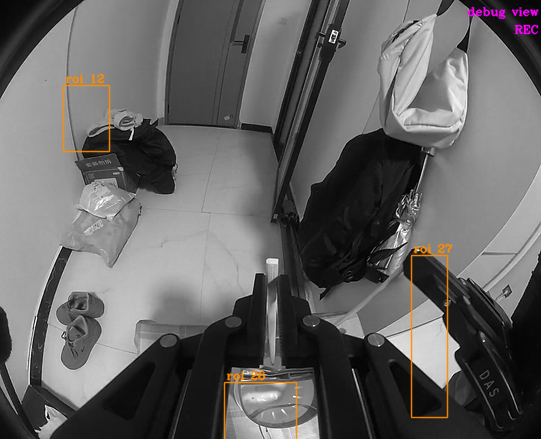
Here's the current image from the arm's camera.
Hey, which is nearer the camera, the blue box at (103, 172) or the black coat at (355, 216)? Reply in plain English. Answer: Comparing the blue box at (103, 172) and the black coat at (355, 216), the smaller distance from the camera belongs to the black coat.
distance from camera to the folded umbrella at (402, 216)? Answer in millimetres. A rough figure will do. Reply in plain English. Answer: The camera depth at the folded umbrella at (402, 216) is 377mm.
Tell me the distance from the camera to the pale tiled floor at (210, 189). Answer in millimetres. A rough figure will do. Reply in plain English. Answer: The range from the camera to the pale tiled floor at (210, 189) is 1278mm.
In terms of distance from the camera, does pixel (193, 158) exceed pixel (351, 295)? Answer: Yes.
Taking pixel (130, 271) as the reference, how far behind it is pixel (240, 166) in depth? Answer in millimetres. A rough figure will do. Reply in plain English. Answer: Pixel (240, 166) is farther from the camera than pixel (130, 271) by 781mm.
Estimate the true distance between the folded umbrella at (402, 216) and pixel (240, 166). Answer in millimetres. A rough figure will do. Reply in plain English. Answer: The actual distance between the folded umbrella at (402, 216) and pixel (240, 166) is close to 1363mm.
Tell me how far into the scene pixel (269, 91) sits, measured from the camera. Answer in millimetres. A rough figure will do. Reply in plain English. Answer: The range from the camera to pixel (269, 91) is 1841mm.
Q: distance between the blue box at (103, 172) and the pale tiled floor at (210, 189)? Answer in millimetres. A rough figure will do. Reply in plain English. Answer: Straight-line distance, the blue box at (103, 172) to the pale tiled floor at (210, 189): 685mm.
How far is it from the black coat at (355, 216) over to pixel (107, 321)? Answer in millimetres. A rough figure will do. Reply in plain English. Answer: The vector from the black coat at (355, 216) to pixel (107, 321) has a length of 934mm.
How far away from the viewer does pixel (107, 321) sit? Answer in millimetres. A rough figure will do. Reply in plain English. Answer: The distance between the lens and pixel (107, 321) is 585mm.
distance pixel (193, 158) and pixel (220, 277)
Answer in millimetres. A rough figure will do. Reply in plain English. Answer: Between pixel (193, 158) and pixel (220, 277), the distance is 1079mm.
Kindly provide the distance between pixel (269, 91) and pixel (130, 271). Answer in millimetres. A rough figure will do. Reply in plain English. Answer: As the crow flies, pixel (269, 91) to pixel (130, 271) is 2060mm.
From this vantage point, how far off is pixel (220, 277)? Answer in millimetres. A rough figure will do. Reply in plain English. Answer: From the viewpoint of this photo, pixel (220, 277) is 875mm away.
